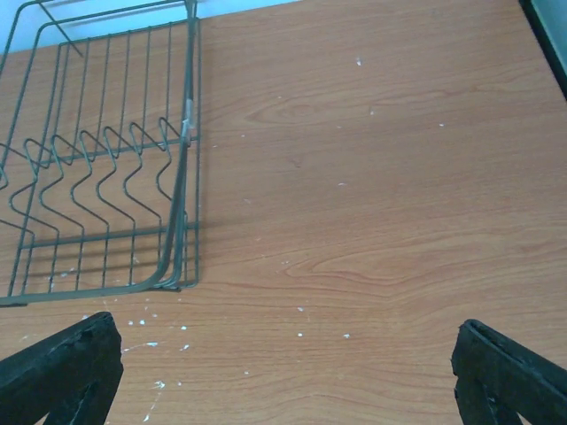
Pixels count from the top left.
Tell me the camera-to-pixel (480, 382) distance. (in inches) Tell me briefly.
About 3.2 in.
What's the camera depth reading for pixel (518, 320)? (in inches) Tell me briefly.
That's 11.8 in.
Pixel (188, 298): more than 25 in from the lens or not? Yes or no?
no
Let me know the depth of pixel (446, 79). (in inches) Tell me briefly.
Somewhere near 15.9 in.
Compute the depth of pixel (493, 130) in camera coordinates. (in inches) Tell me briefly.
Looks like 14.6 in.
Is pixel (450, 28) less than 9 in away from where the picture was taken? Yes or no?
no
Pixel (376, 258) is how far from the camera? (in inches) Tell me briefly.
13.3 in, roughly.
